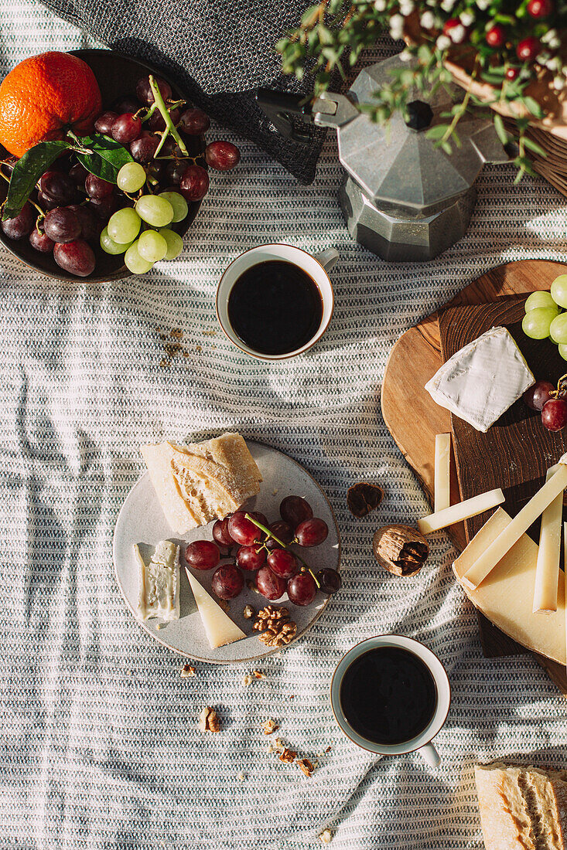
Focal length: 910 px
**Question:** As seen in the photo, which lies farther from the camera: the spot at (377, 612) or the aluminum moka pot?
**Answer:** the spot at (377, 612)

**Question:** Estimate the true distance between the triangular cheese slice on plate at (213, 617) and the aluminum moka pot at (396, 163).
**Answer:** 32.3 centimetres

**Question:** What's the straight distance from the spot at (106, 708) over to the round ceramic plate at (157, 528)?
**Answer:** 13.5 centimetres

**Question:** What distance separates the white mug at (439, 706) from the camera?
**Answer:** 62.2 centimetres

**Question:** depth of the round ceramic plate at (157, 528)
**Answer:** 64.9 centimetres

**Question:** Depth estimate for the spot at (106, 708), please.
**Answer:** 65.6 centimetres

